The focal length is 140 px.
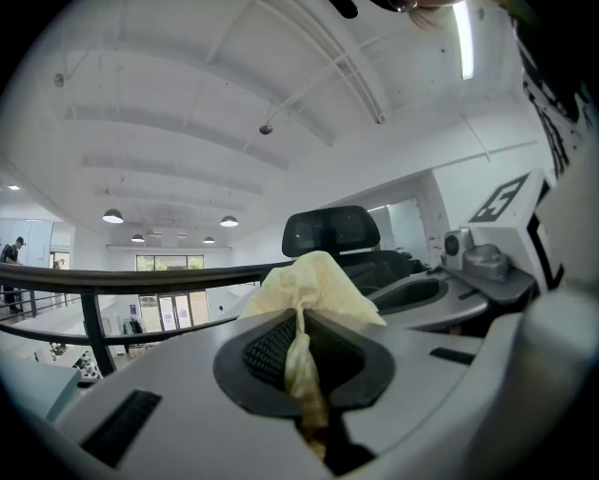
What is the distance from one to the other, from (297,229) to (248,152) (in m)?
3.423

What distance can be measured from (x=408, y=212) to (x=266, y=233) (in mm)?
4509

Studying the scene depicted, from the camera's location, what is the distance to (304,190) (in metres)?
3.552

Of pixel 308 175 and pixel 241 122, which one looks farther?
pixel 308 175

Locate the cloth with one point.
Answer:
(308,286)

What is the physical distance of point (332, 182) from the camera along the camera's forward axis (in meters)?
2.991

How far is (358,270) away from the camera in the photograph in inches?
19.71

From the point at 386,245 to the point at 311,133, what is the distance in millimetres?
3708

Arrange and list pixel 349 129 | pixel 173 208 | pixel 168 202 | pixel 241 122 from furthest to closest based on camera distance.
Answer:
pixel 173 208
pixel 168 202
pixel 349 129
pixel 241 122

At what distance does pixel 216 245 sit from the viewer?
20.367ft

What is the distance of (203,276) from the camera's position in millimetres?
471

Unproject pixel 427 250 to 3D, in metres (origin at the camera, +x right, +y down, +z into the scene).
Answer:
(3.452, 0.308, 3.144)

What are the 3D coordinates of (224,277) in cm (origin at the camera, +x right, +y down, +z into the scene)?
(-30.5, 15.5, 53.2)

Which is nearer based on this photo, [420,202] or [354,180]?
[354,180]

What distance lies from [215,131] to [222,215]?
376.4 centimetres

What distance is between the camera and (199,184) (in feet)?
11.808

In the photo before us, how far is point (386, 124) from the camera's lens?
2.061m

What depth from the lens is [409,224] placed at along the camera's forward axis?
11.631ft
